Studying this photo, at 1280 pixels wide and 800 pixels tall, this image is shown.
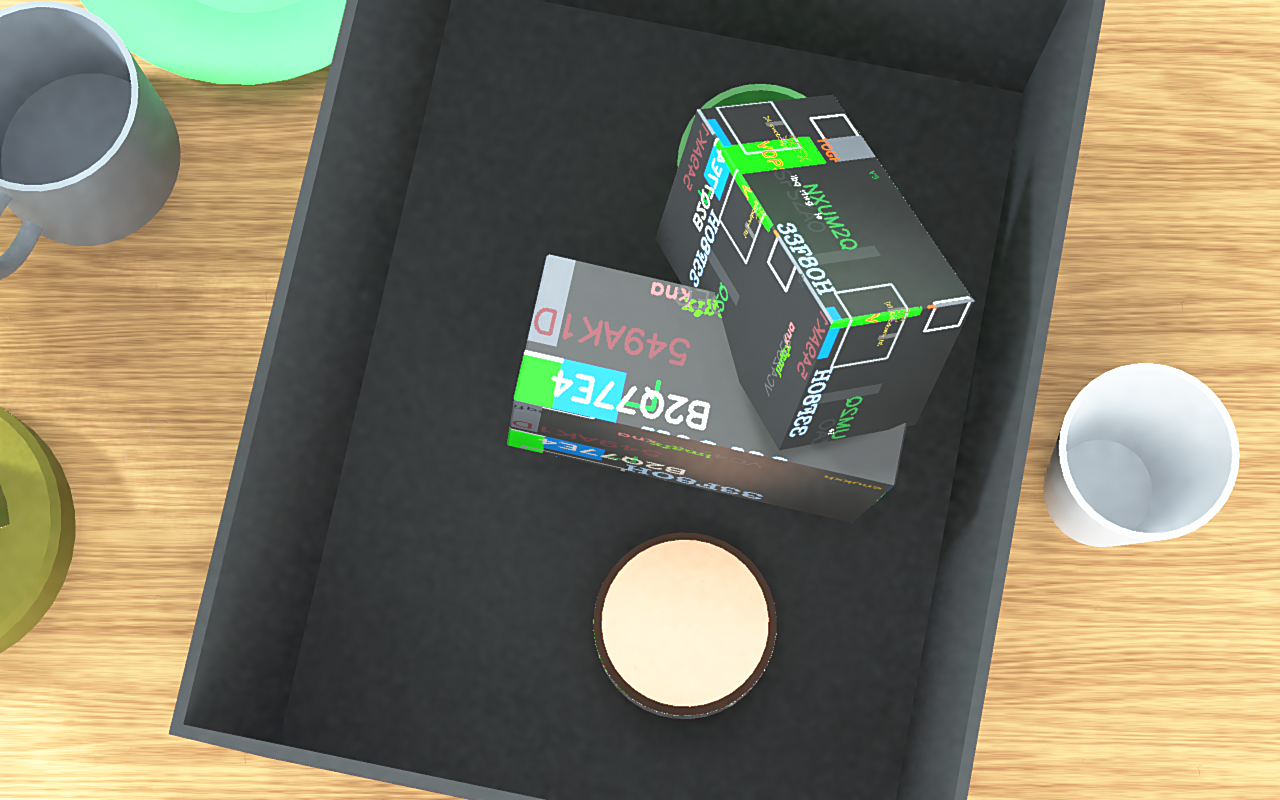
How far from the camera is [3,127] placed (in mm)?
1121

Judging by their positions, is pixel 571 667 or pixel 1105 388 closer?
pixel 1105 388

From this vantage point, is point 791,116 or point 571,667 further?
point 571,667

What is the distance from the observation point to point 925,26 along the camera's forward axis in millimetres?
1069

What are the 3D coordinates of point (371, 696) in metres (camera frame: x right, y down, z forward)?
(-0.128, 0.141, 1.071)

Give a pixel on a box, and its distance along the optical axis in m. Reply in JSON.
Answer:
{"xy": [671, 398], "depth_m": 0.937}

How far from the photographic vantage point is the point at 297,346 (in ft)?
3.04

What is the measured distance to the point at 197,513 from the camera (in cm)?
109.2

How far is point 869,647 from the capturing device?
107.4 cm

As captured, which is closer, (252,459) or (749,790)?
(252,459)

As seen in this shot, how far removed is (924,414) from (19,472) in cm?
43.2

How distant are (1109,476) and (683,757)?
246mm

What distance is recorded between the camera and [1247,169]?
1.12m

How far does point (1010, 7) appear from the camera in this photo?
102.6 cm

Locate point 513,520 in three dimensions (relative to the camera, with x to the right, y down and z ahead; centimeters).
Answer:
(-6.1, 5.8, 108.7)

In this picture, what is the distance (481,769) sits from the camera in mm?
1064

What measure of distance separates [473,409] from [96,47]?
25.2cm

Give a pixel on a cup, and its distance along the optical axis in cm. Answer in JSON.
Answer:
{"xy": [1141, 458], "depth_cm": 108.9}

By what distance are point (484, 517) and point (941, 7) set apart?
12.73 inches
